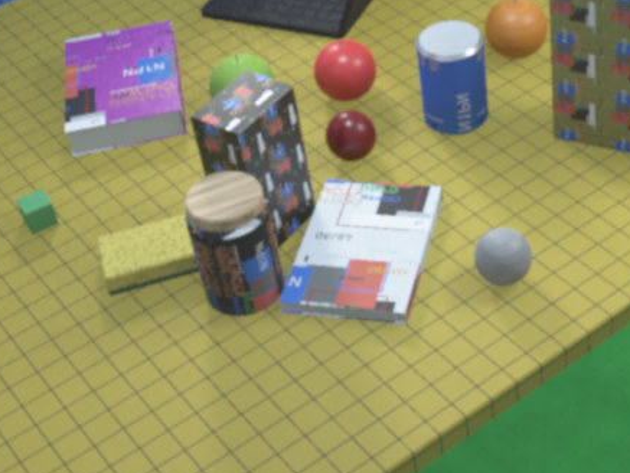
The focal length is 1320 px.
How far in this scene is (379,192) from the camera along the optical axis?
4.571ft

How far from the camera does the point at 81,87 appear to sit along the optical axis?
62.18 inches

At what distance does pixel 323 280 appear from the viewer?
4.288 feet

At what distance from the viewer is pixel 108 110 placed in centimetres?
153.7

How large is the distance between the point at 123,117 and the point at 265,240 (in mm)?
345

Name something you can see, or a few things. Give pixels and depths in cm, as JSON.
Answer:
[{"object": "sponge", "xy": [146, 255], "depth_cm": 135.7}, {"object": "ball", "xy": [351, 136], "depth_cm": 142.3}, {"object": "jar", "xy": [234, 242], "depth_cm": 123.6}]

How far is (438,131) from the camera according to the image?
4.827ft

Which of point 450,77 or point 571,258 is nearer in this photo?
point 571,258

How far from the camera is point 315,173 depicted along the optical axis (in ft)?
4.78

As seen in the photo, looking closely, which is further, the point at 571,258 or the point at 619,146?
the point at 619,146

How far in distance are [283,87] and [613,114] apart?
359mm

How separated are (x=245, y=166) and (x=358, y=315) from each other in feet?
0.59

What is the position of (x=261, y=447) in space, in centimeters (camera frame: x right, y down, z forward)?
(-4.7, 18.7, 118.4)

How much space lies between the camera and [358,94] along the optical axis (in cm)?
151.8

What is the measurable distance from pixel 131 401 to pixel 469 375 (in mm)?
315

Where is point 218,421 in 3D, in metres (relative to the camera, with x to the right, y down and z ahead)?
(-0.087, 0.168, 1.214)

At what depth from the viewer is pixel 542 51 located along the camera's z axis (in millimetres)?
1567
